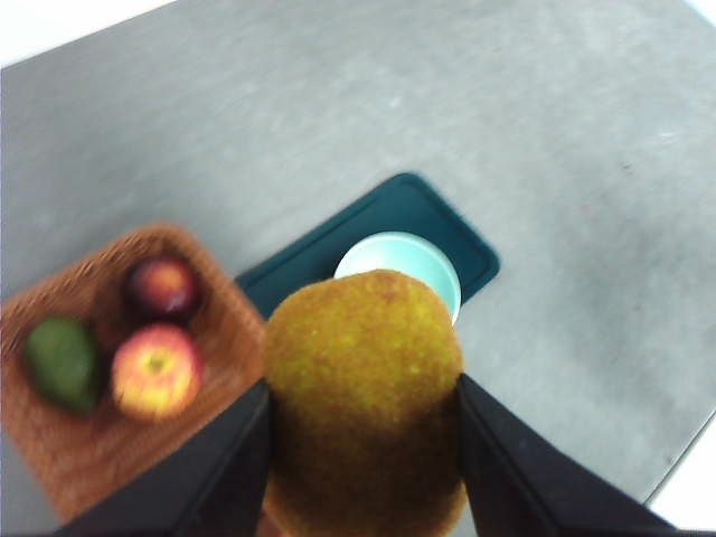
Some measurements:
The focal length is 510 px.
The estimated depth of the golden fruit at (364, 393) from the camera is 0.105m.
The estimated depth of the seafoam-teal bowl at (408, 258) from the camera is 0.516m.
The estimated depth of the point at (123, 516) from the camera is 0.071m.
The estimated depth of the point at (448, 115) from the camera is 0.648m.
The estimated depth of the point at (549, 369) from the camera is 0.531m.
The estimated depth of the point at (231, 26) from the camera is 0.649m.
